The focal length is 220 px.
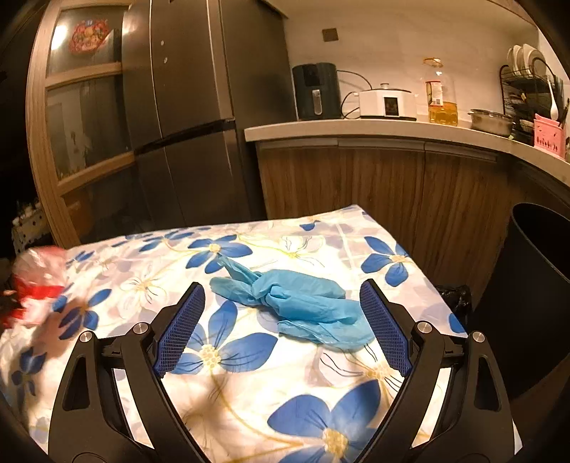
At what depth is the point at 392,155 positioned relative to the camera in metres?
0.603

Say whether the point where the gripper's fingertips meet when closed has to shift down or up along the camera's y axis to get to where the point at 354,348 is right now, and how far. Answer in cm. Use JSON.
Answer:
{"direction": "down", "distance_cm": 6.0}

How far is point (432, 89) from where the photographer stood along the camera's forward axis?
0.645 metres

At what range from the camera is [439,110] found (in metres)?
0.674

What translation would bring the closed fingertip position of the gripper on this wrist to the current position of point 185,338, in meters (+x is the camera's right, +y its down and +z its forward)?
(-0.046, 0.016, -0.045)

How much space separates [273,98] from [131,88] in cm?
76.7

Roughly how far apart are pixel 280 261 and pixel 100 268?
316mm

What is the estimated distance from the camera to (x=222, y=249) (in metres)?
0.299

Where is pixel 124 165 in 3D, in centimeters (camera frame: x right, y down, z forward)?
(-89.7, -34.9, 96.1)

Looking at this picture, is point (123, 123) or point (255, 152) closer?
point (255, 152)

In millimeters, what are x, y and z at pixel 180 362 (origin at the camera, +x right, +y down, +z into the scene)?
(-83, 110, 136)

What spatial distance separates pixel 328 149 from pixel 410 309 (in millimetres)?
616

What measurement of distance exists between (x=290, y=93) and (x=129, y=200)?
3.701ft

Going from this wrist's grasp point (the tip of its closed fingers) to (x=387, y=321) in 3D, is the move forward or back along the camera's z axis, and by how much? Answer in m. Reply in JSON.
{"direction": "back", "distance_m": 0.051}

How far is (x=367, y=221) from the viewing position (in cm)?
34.4

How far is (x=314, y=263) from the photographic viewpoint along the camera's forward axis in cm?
26.4

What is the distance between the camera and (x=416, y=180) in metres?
0.602

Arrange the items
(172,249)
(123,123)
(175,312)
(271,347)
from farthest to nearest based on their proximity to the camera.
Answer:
(123,123), (172,249), (271,347), (175,312)

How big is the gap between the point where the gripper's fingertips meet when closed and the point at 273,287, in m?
0.047

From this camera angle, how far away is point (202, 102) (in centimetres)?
63.7

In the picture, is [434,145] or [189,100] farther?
[189,100]

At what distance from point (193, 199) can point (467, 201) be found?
1074 millimetres

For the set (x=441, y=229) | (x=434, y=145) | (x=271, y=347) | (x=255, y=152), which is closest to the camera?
(x=271, y=347)

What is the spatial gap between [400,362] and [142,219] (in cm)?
143.7

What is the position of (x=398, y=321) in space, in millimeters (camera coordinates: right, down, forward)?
(48, 39, 74)

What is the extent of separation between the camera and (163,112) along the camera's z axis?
0.725 meters

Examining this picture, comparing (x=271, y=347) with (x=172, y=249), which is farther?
(x=172, y=249)
